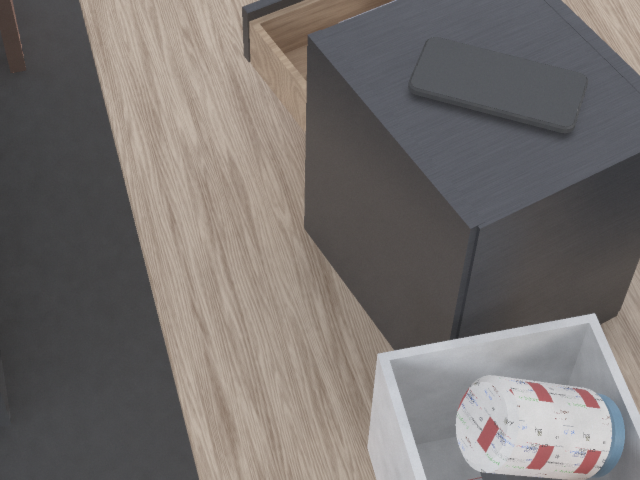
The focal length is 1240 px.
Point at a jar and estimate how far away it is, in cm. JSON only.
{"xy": [538, 429], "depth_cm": 97.9}
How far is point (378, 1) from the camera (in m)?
1.406
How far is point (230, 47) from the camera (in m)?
1.544
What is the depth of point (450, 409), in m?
1.167
